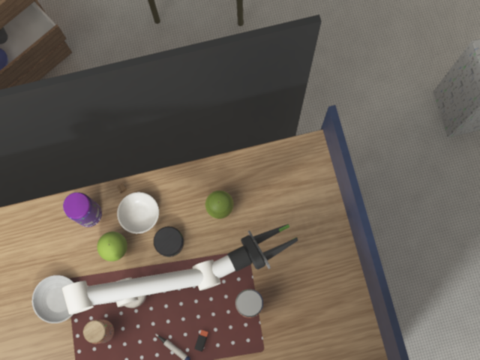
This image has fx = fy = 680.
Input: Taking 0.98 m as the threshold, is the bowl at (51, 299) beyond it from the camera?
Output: Yes.
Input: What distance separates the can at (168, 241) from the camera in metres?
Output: 1.91
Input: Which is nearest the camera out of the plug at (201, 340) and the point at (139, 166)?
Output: plug at (201, 340)
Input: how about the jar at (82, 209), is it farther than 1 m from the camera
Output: Yes.
